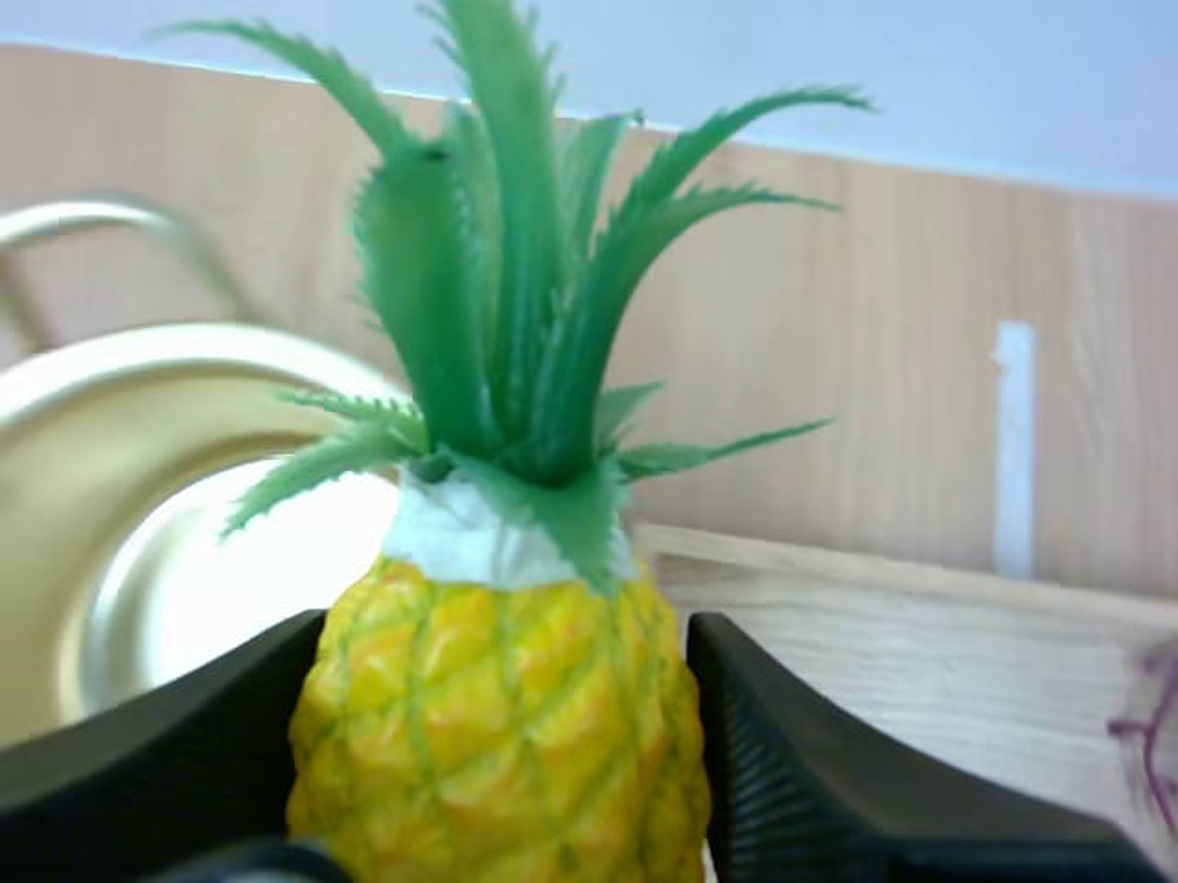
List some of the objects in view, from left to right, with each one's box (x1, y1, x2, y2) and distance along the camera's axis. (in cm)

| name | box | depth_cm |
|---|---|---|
| gold metal pot | [0, 199, 398, 747] | 20.0 |
| wooden cutting board | [639, 526, 1178, 872] | 22.1 |

